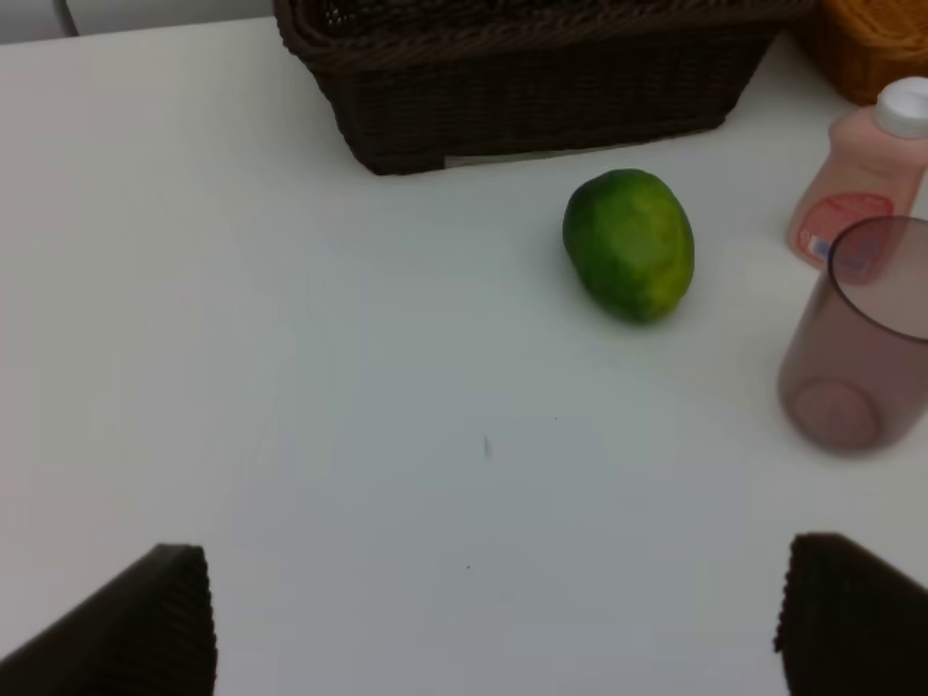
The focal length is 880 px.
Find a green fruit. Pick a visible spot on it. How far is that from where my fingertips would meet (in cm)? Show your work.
Where the fingertips would meet: at (495, 567), depth: about 12.4 cm
Green fruit: at (630, 244), depth: about 43.9 cm
Ahead = object depth - fingertip depth = 43.9 - 12.4 = 31.5 cm
Right of the fingertips: about 7.6 cm
Down from the fingertips: about -8.4 cm
Total distance = sqrt(ahead^2 + right^2 + down^2) = sqrt(31.5^2 + 7.6^2 + (-8.4)^2) = 33.5 cm
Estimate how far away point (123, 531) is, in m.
0.390
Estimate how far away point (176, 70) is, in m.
0.589
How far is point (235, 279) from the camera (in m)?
0.481
